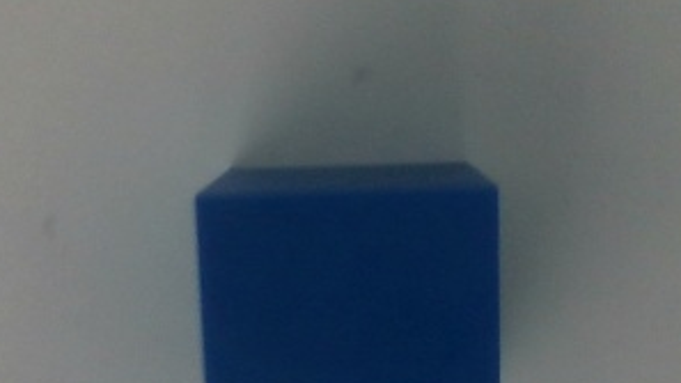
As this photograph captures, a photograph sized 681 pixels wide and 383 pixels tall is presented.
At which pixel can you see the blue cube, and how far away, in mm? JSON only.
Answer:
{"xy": [351, 324], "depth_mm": 168}

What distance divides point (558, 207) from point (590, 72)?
28 mm

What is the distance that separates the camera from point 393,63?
217mm

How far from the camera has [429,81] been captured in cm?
21.7

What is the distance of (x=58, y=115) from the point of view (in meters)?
0.219

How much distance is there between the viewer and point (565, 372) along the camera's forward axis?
8.74 inches

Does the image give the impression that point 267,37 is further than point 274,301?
Yes

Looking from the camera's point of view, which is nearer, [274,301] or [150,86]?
[274,301]

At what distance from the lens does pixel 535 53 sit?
21.7 cm

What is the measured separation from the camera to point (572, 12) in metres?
0.216

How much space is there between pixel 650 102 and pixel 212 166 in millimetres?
92

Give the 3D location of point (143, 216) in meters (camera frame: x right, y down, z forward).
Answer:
(-0.042, 0.005, 0.221)

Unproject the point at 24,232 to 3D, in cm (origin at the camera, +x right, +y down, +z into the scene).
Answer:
(-6.7, 0.9, 22.2)

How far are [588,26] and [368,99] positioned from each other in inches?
1.86

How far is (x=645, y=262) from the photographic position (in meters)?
0.220

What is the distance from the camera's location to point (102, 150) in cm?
22.0

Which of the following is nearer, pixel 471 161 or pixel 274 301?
pixel 274 301
